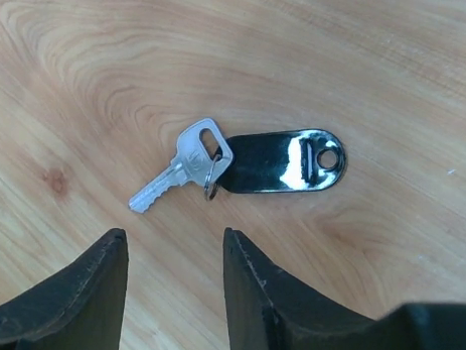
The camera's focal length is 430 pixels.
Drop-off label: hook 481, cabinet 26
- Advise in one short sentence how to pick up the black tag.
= Grip it gently by its long edges, since its shiny surface may be slippery.
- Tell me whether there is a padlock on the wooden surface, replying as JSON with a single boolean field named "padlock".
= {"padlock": false}
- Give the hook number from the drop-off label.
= 481
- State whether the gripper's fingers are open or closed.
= Open
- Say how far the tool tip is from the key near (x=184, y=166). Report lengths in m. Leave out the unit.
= 0.038
